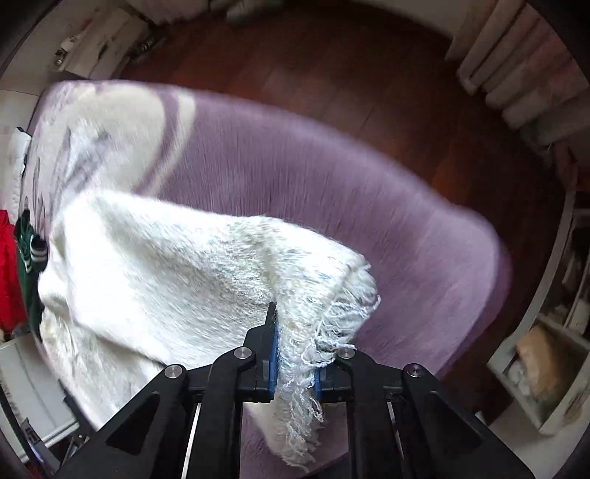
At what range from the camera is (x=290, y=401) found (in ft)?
0.260

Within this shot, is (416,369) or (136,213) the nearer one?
(416,369)

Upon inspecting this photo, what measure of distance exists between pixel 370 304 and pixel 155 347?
0.569ft

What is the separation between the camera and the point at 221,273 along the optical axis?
0.382ft

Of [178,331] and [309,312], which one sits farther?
[178,331]

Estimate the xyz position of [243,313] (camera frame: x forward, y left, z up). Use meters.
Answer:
(0.130, 0.030, -0.039)

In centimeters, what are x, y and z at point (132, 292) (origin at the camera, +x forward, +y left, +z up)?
(14.3, 12.4, -3.4)

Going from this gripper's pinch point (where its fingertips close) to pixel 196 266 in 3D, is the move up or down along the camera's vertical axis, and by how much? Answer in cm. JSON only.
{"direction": "up", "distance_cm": 2.6}

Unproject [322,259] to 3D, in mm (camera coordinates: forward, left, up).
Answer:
(95, -12, -5)

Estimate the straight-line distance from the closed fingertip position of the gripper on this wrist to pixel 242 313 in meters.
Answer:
0.031

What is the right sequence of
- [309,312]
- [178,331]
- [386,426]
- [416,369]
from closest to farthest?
[386,426] → [416,369] → [309,312] → [178,331]

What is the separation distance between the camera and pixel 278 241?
0.337 ft

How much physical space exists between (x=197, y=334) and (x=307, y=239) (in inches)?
4.36

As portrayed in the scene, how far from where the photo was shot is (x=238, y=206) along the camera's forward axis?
0.555ft

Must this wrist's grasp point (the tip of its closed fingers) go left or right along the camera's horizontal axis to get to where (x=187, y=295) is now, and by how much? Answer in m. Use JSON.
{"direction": "left", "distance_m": 0.069}

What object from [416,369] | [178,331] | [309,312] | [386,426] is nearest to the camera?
[386,426]

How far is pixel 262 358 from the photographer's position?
0.249ft

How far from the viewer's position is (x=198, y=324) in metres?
0.143

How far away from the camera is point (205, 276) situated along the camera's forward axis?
0.398ft

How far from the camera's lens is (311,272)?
9.3 cm

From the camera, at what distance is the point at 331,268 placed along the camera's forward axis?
0.093m

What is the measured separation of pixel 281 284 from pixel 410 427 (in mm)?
77

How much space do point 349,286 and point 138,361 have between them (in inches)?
8.18

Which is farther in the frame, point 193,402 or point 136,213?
point 136,213

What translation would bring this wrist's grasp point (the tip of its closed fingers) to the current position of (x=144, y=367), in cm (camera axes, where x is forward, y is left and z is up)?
(3.2, 14.3, -7.8)

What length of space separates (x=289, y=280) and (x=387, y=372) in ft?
0.180
